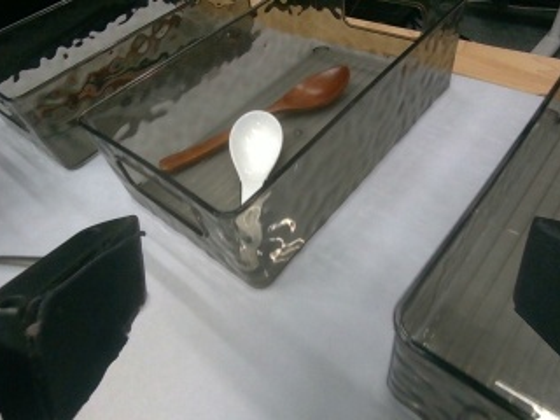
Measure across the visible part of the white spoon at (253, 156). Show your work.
Real size ~ 3.5 cm
Opposite edges: (231, 156), (277, 156)
Apparent size = 277 - 231 = 46 px
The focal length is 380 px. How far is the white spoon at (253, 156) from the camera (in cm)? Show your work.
Distance = focal length * real size / apparent size = 380 * 3.5 / 46 = 28.9 cm
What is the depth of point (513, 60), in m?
0.373
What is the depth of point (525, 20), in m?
1.520
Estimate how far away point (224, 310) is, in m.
0.228
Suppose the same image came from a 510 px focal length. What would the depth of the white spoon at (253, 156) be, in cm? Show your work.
Distance = focal length * real size / apparent size = 510 * 3.5 / 46 = 38.8 cm
